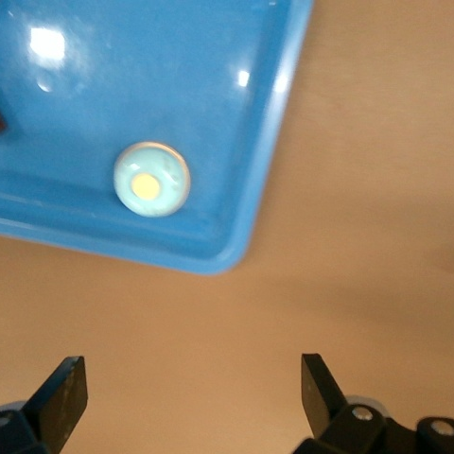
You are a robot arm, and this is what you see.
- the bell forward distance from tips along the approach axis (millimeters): 136
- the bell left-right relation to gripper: left
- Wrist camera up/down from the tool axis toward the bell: up
